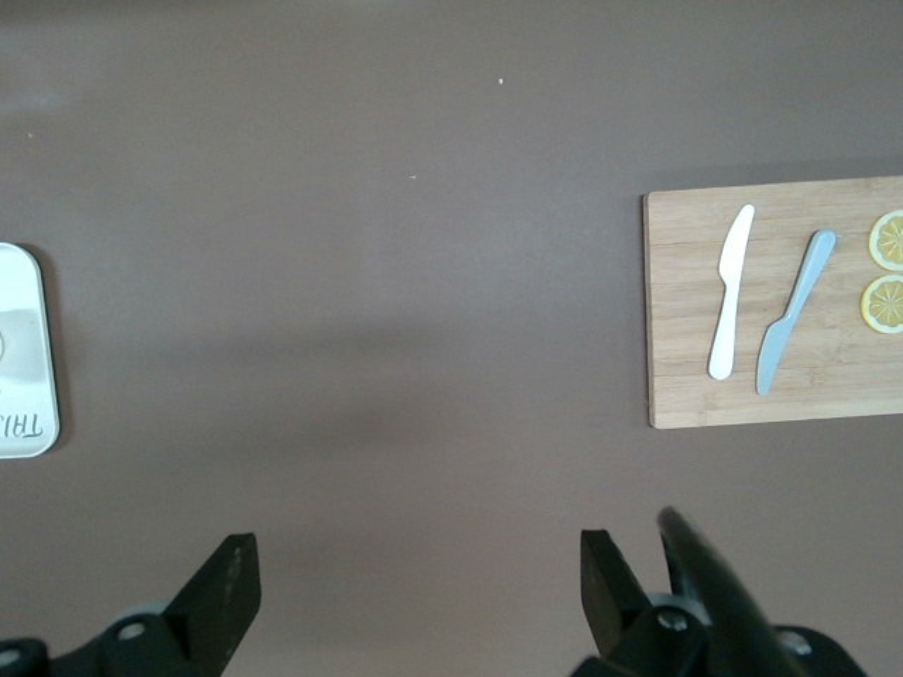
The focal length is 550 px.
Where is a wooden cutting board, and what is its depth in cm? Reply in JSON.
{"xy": [841, 367], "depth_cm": 54.8}
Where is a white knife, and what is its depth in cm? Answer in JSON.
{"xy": [738, 236], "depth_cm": 53.1}
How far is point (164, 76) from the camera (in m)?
0.533
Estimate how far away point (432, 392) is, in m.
0.562
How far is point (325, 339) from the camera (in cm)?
55.8
